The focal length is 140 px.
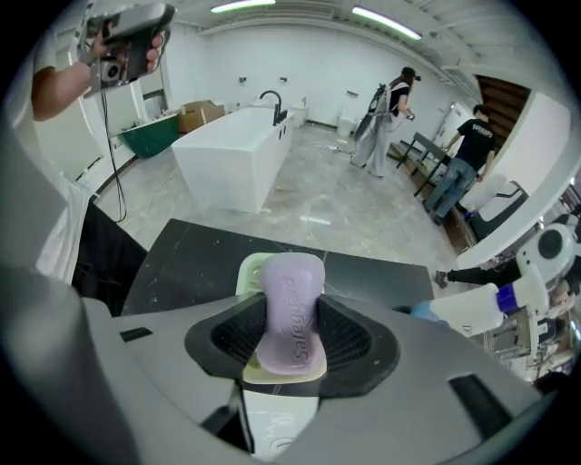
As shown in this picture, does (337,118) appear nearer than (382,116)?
No

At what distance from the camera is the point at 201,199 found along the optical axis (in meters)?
1.169

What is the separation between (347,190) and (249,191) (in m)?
1.169

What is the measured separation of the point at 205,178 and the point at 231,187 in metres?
0.229

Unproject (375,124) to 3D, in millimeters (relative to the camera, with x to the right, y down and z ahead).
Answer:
(1098, -1375, 1398)

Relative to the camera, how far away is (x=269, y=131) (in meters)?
1.010

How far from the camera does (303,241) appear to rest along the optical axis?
3.671 ft

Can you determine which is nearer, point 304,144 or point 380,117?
point 380,117

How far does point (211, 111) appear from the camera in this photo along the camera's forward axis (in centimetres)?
211.4

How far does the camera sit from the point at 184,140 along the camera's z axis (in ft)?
2.748

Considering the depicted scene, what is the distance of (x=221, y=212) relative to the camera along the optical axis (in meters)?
1.192

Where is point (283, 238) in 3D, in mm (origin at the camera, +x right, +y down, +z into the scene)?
(-73, 81, 1111)

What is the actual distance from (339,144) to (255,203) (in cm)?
243.4

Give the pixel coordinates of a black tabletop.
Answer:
(181, 264)

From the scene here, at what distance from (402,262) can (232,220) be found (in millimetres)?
1627

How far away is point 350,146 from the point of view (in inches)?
100.67

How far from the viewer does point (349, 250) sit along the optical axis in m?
1.109

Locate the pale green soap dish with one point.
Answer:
(247,272)

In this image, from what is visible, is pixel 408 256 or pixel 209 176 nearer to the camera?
pixel 209 176
